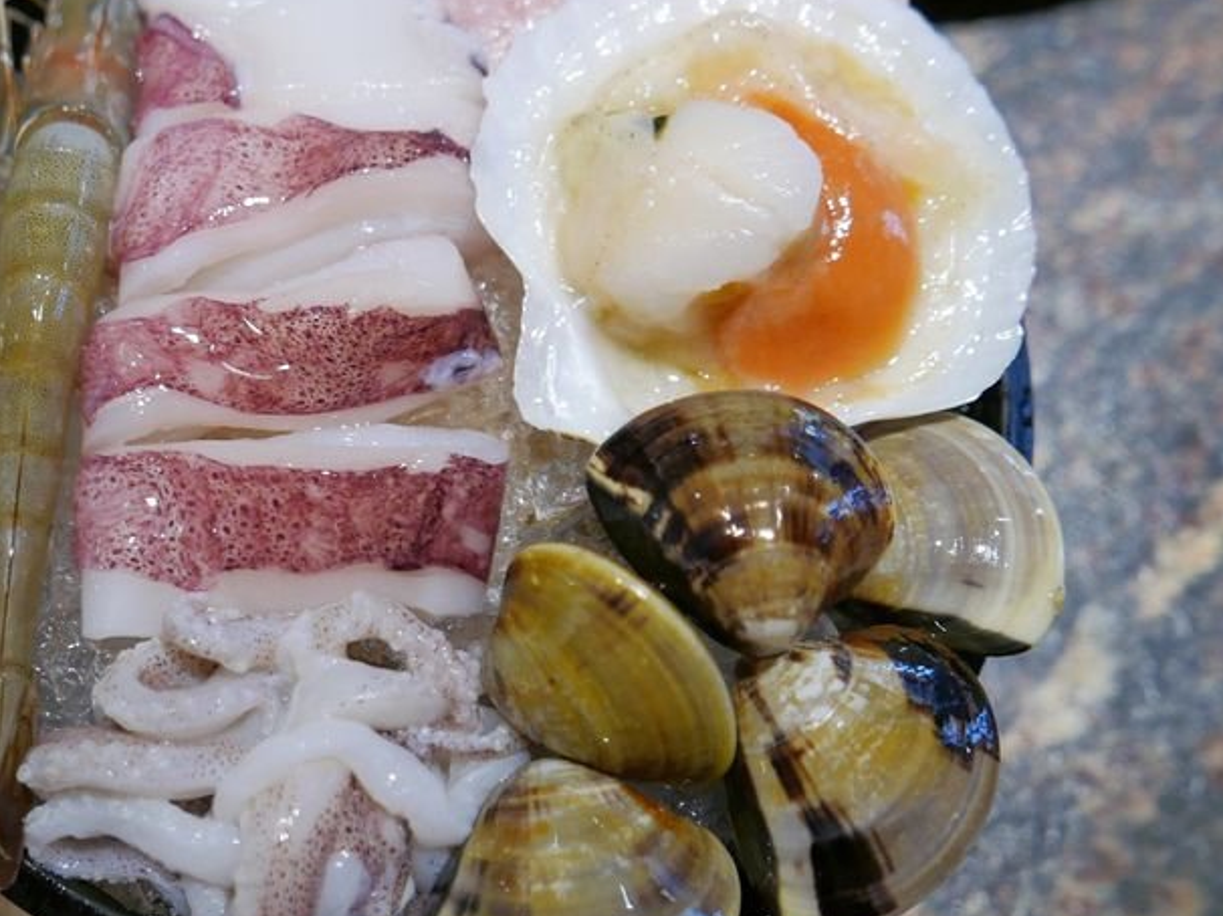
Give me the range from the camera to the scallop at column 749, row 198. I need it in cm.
30cm.

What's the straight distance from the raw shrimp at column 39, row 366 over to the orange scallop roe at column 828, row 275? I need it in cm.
13cm.

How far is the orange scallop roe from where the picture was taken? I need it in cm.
31cm.

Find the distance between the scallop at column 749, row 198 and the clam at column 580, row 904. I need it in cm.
11cm.

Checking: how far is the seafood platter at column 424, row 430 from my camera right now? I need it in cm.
31cm.

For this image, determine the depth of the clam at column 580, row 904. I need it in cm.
27cm.

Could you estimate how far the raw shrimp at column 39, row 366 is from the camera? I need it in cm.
32cm.

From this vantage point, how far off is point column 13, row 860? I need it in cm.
29cm.

